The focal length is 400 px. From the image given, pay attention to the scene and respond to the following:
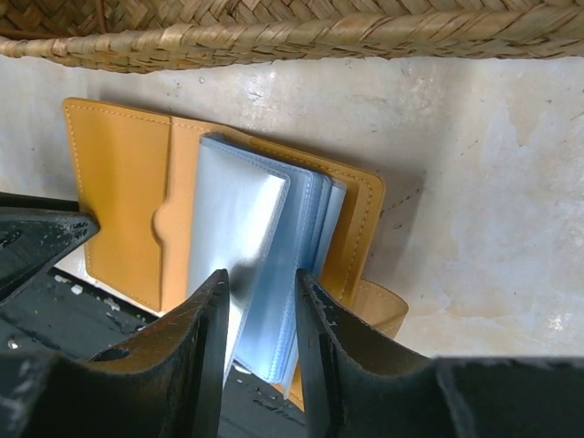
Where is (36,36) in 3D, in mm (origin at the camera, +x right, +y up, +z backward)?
(-97, 70, -145)

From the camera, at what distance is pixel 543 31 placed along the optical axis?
0.229ft

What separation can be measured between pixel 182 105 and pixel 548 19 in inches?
5.75

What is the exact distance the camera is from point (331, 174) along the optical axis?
0.471ft

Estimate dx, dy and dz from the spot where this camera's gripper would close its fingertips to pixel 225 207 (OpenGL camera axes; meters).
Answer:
(-0.015, 0.026, -0.007)

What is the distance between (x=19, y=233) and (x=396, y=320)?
0.584ft

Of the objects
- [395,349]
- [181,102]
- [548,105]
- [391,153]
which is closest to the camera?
[395,349]

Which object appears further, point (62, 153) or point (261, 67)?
point (62, 153)

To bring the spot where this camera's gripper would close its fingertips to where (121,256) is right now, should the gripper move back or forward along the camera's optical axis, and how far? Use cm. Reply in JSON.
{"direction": "forward", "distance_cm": 6.0}

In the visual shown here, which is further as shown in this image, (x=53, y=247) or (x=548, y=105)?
(x=53, y=247)

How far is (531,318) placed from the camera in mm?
142

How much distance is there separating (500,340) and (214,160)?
0.128 m

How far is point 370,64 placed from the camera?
5.53 inches

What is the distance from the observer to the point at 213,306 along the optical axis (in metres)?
0.103

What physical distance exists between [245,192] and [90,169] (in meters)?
0.100

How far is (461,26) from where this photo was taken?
73 millimetres

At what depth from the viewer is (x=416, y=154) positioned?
0.468 ft

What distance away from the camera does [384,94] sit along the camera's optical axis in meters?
0.141

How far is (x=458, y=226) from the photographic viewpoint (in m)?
0.143

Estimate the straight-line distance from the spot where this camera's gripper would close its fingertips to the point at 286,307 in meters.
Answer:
0.015

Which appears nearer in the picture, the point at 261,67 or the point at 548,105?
the point at 548,105

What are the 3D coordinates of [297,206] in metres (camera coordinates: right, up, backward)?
(0.002, 0.004, -0.139)

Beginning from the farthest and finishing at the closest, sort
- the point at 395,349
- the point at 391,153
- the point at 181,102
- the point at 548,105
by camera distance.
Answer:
the point at 181,102
the point at 391,153
the point at 548,105
the point at 395,349

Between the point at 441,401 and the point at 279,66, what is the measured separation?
5.65 inches

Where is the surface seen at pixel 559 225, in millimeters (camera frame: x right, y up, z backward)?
(86, -2, -130)

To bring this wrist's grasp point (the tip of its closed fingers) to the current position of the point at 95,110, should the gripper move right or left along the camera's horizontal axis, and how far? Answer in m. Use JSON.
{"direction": "left", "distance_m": 0.081}

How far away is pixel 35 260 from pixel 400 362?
19.4cm
